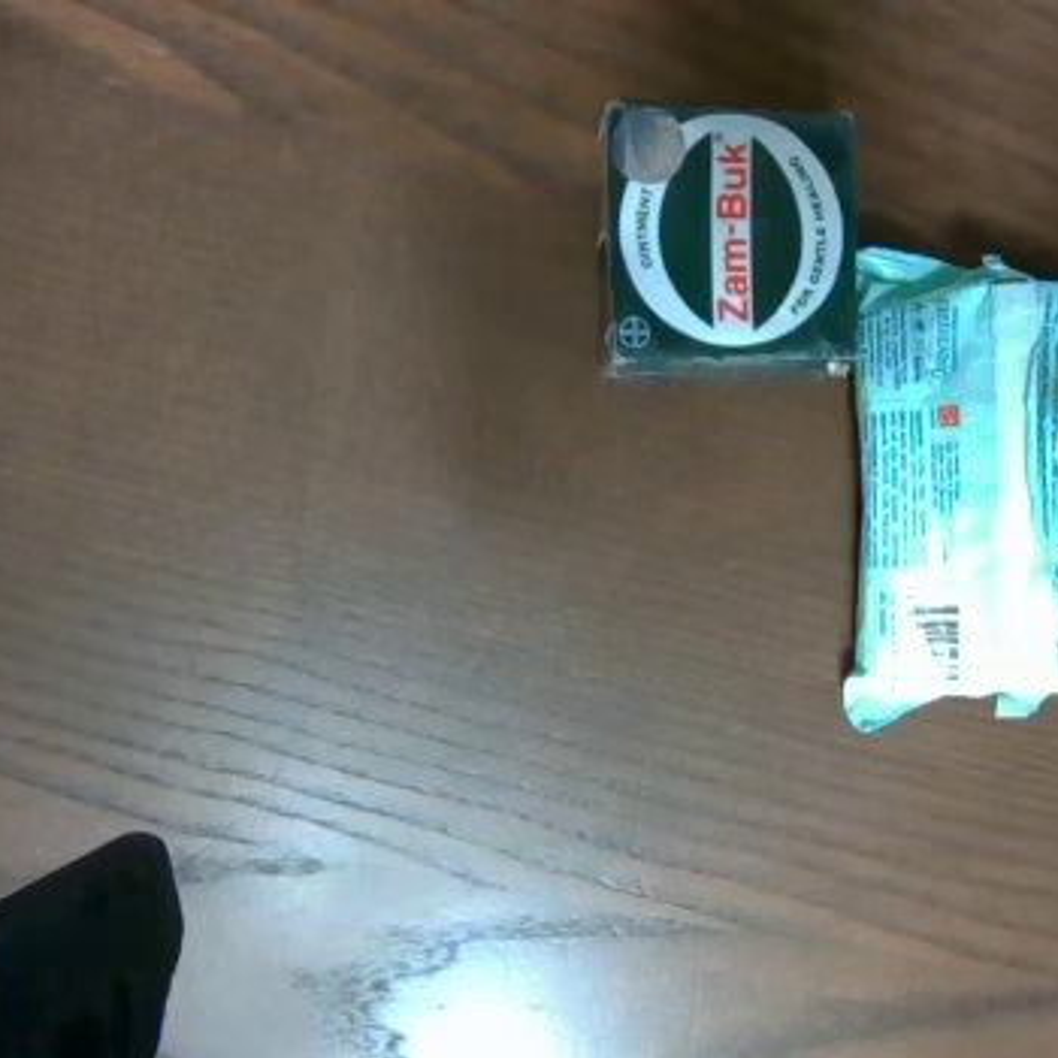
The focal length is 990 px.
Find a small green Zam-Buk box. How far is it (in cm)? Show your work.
Location: (733, 179)
Endpoints: (730, 110), (730, 373)
Apparent size = 373 − 110 = 263 px
Physical size ≈ 6.3 cm
Depth = focal length × physical size / apparent size = 990 × 6.3 / 263 = 23.7 cm
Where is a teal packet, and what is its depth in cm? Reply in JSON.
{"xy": [999, 349], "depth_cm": 24.8}
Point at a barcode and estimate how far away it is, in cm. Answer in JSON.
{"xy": [932, 618], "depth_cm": 24.2}
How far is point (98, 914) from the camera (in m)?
0.084
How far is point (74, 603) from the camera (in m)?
0.243
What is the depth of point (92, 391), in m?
0.242
